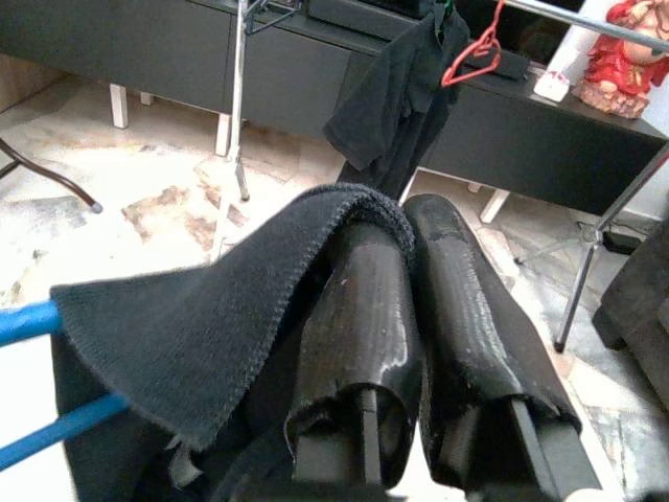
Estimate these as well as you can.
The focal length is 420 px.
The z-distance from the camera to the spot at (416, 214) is 8.9 cm.
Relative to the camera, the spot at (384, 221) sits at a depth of 8.0 cm.
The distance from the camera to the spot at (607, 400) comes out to 111.9 cm.
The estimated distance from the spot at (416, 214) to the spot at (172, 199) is 125.6 cm.
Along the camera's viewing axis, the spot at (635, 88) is 135.2 cm out.
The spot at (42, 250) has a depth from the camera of 98.4 cm.
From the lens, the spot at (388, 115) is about 88.3 cm away.
